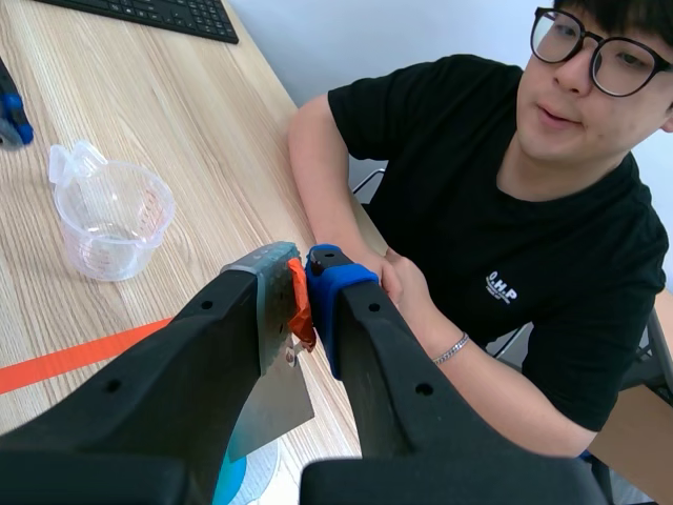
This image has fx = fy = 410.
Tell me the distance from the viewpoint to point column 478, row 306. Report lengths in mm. 626 mm
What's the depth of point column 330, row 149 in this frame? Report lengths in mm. 604 mm
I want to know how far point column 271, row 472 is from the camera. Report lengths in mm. 322 mm
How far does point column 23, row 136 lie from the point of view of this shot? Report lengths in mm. 262 mm
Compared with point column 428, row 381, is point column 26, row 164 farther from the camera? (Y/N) Y
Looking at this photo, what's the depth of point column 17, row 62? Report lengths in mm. 484 mm
